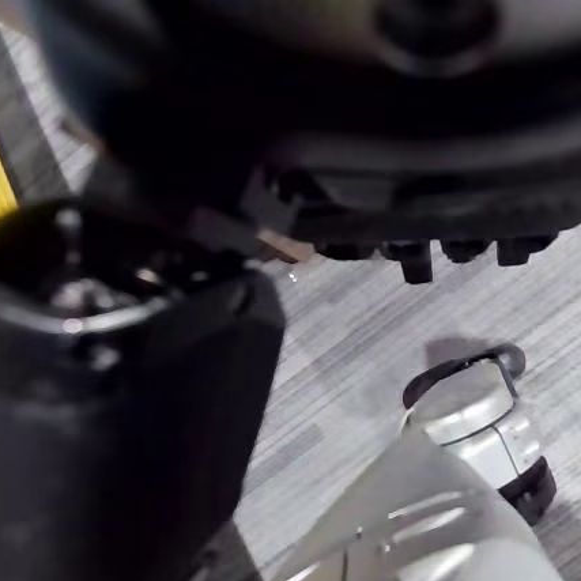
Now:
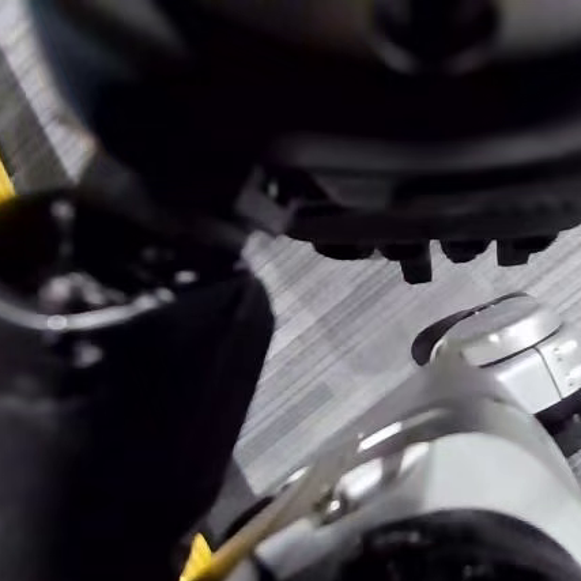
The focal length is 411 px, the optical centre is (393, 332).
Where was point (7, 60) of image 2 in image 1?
[28, 97]
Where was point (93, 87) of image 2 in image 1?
on the gripper
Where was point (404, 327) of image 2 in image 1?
[397, 372]
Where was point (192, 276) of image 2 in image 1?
on the gripper
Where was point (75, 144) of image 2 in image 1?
hidden
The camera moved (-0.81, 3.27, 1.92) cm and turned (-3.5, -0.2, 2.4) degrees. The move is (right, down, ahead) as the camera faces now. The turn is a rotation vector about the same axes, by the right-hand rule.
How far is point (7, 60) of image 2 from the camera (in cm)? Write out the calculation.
Match in image 1: (28, 97)
Lens distortion: too large to triangulate
Estimated depth ≈ 71.7 cm
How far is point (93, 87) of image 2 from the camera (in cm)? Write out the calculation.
Match in image 1: it moves with the camera, so can't triangulate
Estimated depth ≈ 4.4 cm
